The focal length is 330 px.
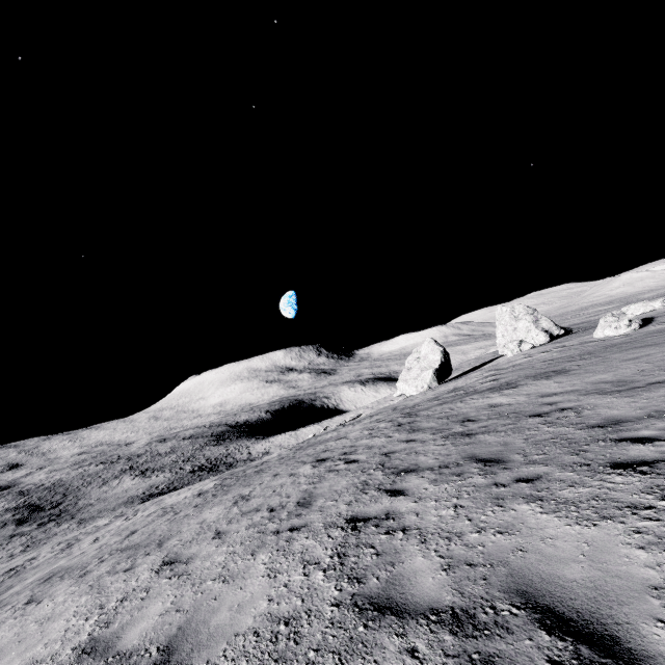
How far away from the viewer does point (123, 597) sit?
5848 millimetres

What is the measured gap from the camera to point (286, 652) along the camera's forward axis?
3.29m

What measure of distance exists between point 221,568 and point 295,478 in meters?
5.04

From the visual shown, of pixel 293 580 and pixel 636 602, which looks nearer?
pixel 636 602

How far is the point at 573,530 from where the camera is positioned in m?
3.76

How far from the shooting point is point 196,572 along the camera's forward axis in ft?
19.1

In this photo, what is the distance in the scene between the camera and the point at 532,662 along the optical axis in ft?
8.11

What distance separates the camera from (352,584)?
4023 millimetres

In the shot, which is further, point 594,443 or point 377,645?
point 594,443

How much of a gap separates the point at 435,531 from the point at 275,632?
2.33 m

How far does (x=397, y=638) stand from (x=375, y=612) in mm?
442

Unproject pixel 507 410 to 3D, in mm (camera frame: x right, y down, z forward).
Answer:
(5319, 2383, 10102)

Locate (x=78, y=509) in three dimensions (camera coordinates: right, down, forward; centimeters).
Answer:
(-4207, 2934, 5506)

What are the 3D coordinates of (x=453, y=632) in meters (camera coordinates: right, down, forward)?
(1.07, 2.65, 2.94)

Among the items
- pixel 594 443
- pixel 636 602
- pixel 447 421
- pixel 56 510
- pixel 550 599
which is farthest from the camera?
pixel 56 510

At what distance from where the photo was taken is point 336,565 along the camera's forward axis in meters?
4.53

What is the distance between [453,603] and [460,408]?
1027 cm

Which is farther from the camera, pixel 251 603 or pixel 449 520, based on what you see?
pixel 449 520

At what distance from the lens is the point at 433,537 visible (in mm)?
4477

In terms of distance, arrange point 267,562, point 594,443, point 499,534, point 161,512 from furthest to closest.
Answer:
point 161,512 > point 594,443 > point 267,562 > point 499,534

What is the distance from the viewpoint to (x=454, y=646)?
9.16 ft

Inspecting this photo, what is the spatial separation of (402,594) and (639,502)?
2.95 meters

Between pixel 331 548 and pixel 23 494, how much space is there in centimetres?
10519
